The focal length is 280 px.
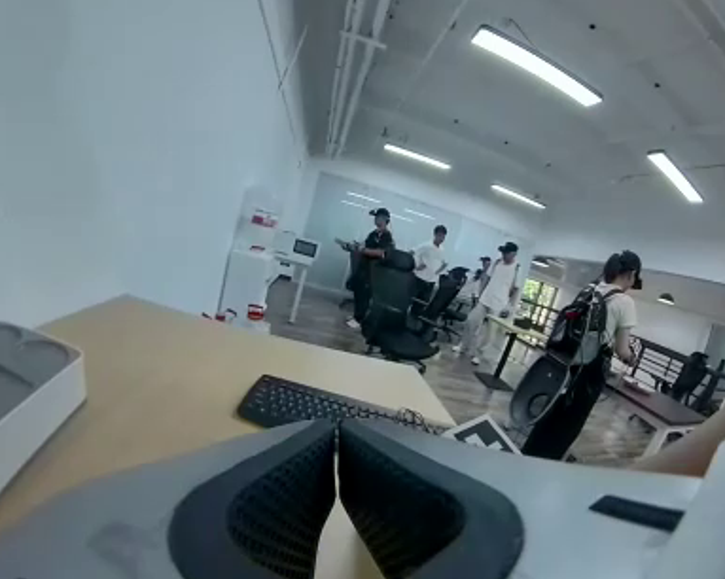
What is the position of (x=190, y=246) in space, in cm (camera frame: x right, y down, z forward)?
(-78.8, -19.6, 116.8)

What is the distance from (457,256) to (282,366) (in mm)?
4865

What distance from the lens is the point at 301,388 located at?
0.574 metres

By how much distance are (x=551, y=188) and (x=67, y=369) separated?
657.7 centimetres

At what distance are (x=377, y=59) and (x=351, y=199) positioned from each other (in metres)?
2.268

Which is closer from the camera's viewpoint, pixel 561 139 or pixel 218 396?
pixel 218 396

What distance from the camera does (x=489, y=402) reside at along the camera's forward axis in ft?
8.718

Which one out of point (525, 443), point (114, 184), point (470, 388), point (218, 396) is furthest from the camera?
point (470, 388)

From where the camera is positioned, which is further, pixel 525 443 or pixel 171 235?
pixel 525 443

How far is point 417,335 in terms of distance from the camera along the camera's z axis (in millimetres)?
2529

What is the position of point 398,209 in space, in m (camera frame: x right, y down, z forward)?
(0.647, -1.413, 4.947)

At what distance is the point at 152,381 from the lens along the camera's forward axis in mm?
441

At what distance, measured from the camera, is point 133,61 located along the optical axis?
0.455m

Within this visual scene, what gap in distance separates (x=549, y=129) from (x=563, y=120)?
0.350 metres

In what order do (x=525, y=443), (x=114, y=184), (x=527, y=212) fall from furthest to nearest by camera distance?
1. (x=527, y=212)
2. (x=525, y=443)
3. (x=114, y=184)

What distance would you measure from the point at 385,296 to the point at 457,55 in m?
2.974

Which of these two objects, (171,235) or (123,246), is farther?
(171,235)

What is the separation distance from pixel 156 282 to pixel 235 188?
2.942 ft

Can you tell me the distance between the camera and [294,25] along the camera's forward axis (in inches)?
60.34

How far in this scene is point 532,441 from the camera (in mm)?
1601

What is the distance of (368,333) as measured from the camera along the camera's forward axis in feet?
7.352

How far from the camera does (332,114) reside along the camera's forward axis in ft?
10.850

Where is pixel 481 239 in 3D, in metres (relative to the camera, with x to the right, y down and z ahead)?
(2.183, -0.903, 5.066)
